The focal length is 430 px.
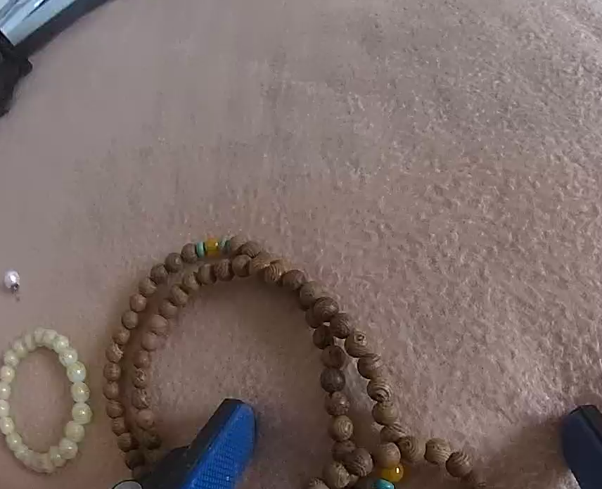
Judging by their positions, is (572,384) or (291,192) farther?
(291,192)

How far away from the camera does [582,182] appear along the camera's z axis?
0.397 feet

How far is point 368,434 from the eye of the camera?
10.3 cm

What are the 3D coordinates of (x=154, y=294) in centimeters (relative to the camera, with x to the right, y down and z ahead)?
(-5.2, 1.6, 14.6)

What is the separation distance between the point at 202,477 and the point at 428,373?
6.5 cm

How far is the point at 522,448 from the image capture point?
92 mm

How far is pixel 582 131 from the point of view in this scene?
13.0 cm

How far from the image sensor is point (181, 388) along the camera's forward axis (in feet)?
0.42

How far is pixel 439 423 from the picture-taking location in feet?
0.33

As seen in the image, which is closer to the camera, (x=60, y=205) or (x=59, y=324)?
(x=59, y=324)

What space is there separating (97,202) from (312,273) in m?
0.12

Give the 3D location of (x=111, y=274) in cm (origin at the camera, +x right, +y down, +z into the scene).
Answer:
(-7.6, 1.0, 16.0)

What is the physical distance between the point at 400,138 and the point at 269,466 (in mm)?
116

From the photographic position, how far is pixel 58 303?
0.16 m

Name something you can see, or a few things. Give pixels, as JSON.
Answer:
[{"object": "pearl", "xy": [10, 279]}, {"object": "cream bracelet", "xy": [6, 402]}, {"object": "wooden bead string", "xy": [321, 345]}]

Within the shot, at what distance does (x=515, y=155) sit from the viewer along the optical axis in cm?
13.3

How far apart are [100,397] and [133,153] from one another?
11.0cm

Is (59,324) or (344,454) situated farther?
(59,324)
